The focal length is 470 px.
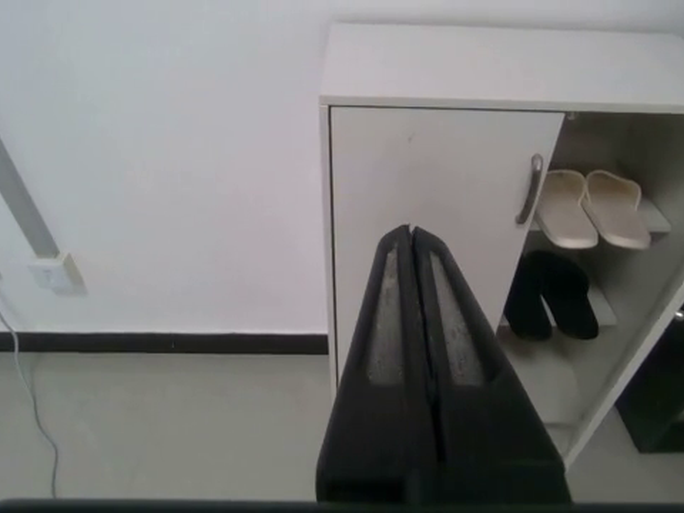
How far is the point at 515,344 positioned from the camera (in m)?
1.017

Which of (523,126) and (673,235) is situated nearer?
(523,126)

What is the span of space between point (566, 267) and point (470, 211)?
420 mm

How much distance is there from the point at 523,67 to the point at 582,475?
0.880 m

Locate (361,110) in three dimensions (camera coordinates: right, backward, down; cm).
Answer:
(2.0, -48.1, -15.0)

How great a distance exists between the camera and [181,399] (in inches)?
43.93

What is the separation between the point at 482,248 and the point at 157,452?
2.752ft

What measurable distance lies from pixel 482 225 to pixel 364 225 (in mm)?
151

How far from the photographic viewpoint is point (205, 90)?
777mm

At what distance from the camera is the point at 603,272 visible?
2.833 feet

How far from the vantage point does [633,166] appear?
780 millimetres

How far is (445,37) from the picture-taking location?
0.645 m

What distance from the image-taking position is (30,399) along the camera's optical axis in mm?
1123

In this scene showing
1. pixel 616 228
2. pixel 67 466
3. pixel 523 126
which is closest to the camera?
pixel 523 126

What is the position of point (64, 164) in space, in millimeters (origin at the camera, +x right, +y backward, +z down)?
(-495, -871, -165)

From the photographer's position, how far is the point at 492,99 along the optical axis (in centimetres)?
47.6

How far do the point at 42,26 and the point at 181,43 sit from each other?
0.200m

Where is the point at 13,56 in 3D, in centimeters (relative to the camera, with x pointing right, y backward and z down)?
(-50.2, -75.3, -30.7)

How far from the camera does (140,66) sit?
29.74 inches

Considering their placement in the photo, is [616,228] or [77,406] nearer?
[616,228]

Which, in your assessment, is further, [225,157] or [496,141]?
[225,157]

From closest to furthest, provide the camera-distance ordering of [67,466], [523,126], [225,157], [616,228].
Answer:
[523,126] < [616,228] < [225,157] < [67,466]

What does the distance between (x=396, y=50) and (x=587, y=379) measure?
2.413 feet
